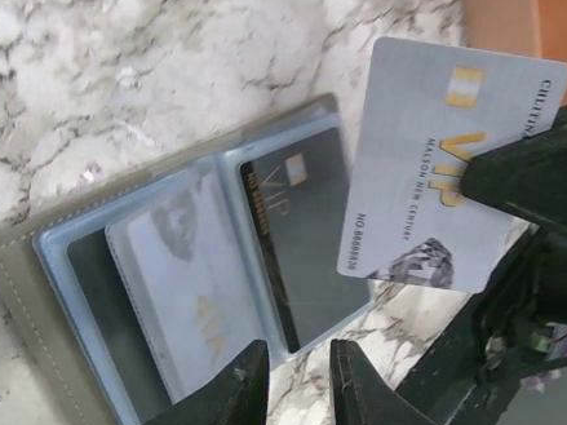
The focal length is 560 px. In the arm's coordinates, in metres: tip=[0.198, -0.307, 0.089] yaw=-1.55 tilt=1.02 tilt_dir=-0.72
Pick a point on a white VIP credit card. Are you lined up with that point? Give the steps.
White VIP credit card: at (460, 100)
Where the gripper would land if it went straight down: (181, 317)
Offset right in the image ~ 0.045 m
Offset up in the image ~ 0.067 m
Image right, in the arm's axes = (cos(yaw), sin(yaw)) = (cos(-1.55), sin(-1.55)) = (0.021, -1.000)
Image up, in the arm's axes = (-sin(yaw), cos(yaw)) = (1.000, 0.021)
Move = offset right * image right + offset up * image up = 0.045 * (0.021, -1.000) + 0.067 * (1.000, 0.021) = (0.068, -0.044) m
New position = tip + move = (0.198, -0.307) + (0.068, -0.044) = (0.266, -0.351) m
Length of the move = sqrt(0.068**2 + (-0.044)**2) = 0.081 m
Lined up (within 0.02 m)? 0.081 >= 0.02, so no
